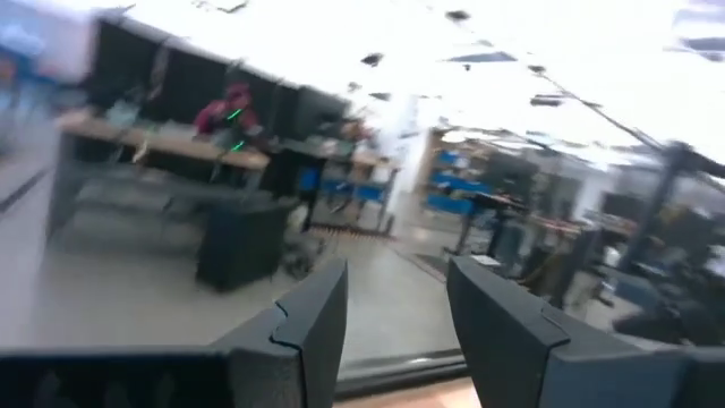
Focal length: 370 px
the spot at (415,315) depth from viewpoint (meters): 2.9
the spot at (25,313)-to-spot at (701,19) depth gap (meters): 2.0
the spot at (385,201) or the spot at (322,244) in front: spot at (322,244)
